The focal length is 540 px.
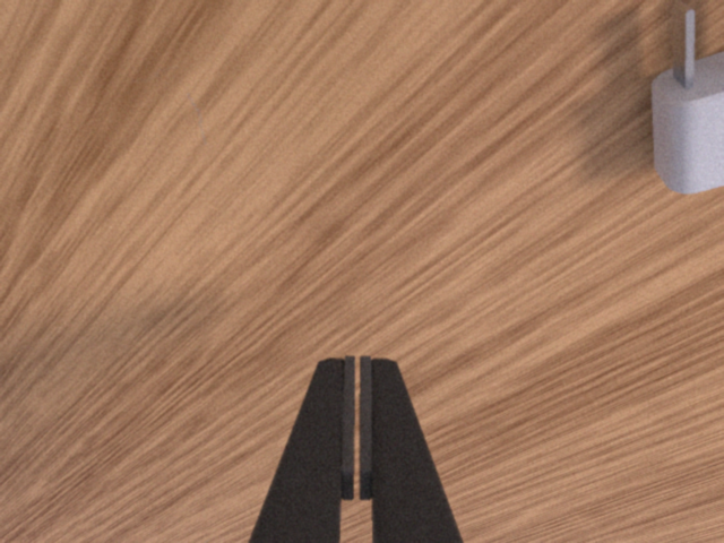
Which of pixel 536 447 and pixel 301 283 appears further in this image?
pixel 536 447

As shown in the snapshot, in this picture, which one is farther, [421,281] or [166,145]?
[421,281]

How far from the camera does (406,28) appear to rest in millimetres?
115

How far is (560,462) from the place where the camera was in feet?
0.784

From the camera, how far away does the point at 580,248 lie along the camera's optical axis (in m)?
0.156

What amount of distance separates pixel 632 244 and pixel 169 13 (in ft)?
0.437

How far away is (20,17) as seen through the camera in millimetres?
115

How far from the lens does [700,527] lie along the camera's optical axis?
0.283 metres

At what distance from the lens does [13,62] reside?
122 mm

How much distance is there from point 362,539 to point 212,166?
24.1 centimetres

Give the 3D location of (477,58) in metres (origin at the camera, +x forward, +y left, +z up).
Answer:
(0.119, -0.026, 0.047)

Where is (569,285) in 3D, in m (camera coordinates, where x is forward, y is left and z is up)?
(0.166, -0.064, -0.004)

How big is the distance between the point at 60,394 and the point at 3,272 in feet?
0.213

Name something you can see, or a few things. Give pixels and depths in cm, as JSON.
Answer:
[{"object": "charger", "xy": [689, 113], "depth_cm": 11.0}]

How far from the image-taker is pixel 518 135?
132 mm

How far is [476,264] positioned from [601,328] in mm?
53

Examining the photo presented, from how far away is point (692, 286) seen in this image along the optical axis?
0.165 metres

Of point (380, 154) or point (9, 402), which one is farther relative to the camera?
point (9, 402)
